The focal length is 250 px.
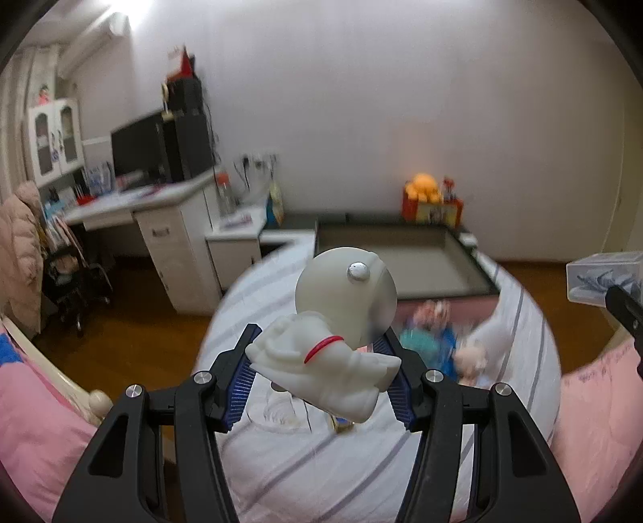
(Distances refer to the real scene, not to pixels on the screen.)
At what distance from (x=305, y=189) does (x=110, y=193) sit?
1.498 m

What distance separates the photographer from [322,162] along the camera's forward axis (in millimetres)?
1329

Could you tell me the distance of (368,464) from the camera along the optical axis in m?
0.173

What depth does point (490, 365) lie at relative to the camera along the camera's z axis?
9.07 inches

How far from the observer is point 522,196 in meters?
1.266

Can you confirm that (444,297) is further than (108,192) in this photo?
No

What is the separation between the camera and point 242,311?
359 millimetres

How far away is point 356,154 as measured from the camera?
1.289m

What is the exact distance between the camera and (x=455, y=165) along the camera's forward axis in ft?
4.108

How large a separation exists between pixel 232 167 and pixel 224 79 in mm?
564

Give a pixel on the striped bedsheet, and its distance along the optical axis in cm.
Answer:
[322,463], 17.8 cm

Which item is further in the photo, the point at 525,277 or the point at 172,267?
the point at 525,277

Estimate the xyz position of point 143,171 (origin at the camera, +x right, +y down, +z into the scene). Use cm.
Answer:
(-109.8, -59.5, 121.5)

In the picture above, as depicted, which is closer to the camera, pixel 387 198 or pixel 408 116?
pixel 408 116

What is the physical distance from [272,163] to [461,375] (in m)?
1.394

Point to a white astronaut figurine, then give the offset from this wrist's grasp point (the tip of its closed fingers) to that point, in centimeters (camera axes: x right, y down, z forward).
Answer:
(342, 322), offset (1.0, -1.4, -4.1)

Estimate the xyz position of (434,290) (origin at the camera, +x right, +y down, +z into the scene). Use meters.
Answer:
(0.197, 0.042, 0.378)

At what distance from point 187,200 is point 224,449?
109.6cm

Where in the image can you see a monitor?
[161, 161]

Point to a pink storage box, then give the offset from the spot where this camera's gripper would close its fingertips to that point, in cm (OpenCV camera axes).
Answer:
[394,262], offset (14.8, -4.0, 32.1)

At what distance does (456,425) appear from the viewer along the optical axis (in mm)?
48
